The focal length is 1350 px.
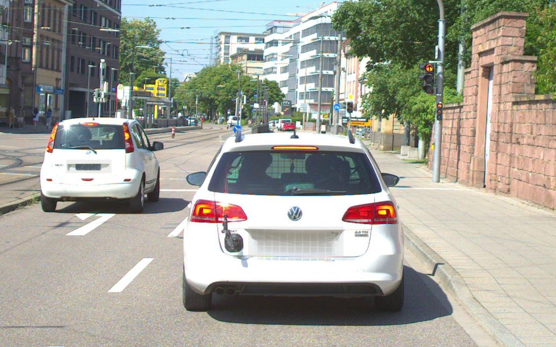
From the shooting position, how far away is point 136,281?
13.1 metres

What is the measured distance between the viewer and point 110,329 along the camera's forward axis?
396 inches

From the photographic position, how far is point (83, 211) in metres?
22.3

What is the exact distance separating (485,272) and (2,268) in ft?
16.4

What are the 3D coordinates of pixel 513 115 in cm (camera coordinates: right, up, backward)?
(499, 121, -2840)

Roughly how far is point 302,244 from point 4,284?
411cm

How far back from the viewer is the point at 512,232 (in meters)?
17.9

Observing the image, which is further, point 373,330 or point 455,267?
point 455,267

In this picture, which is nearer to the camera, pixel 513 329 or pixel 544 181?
pixel 513 329

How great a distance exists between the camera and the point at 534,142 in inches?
1025

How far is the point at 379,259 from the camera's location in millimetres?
9695

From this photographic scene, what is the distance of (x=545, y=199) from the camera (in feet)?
80.3

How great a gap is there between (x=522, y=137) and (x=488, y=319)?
55.3 feet

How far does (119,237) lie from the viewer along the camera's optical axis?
59.0ft

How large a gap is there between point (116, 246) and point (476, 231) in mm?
4890

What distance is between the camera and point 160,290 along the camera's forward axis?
40.5 ft

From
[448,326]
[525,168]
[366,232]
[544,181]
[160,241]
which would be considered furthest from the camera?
[525,168]

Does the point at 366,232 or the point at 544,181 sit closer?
the point at 366,232

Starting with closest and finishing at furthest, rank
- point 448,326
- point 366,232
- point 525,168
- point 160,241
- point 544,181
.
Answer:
1. point 366,232
2. point 448,326
3. point 160,241
4. point 544,181
5. point 525,168

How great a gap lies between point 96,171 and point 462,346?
13376 mm

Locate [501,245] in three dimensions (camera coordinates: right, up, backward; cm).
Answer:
(268, -86, -1610)

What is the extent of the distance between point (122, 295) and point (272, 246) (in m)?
2.82

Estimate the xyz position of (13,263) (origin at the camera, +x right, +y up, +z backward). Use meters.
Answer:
(-2.85, -0.97, -14.59)
